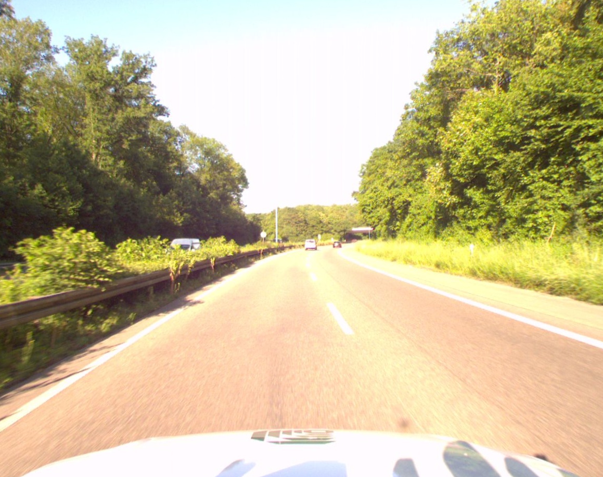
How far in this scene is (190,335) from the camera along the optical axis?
8.33m

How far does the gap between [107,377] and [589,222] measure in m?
19.4

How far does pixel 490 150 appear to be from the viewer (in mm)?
26337

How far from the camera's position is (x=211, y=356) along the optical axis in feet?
22.3

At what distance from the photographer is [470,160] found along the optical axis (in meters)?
29.9

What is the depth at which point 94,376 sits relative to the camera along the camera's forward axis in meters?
5.77

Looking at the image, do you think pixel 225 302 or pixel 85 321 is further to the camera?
pixel 225 302

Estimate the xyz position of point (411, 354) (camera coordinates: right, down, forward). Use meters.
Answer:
(1.47, 1.55, 6.87)

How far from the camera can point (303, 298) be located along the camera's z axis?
13785 mm

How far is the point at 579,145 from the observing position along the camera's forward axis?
19.8 metres

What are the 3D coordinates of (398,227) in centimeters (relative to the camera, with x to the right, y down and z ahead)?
(1128, -127, 6006)

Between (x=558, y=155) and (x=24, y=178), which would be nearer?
(x=558, y=155)

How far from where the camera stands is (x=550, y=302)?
42.1 ft

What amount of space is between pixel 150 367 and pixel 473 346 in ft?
14.9

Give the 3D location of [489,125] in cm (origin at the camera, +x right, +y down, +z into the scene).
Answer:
(1025, -615, 2812)

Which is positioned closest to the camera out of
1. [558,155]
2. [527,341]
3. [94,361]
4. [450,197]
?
[94,361]

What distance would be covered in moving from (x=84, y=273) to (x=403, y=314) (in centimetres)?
639

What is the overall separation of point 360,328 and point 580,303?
690cm

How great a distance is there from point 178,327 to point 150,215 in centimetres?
5968

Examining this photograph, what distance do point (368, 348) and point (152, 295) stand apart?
24.5 feet

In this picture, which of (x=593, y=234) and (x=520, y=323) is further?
(x=593, y=234)

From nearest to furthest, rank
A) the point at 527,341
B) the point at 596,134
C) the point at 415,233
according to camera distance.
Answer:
the point at 527,341
the point at 596,134
the point at 415,233

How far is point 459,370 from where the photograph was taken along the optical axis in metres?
6.00
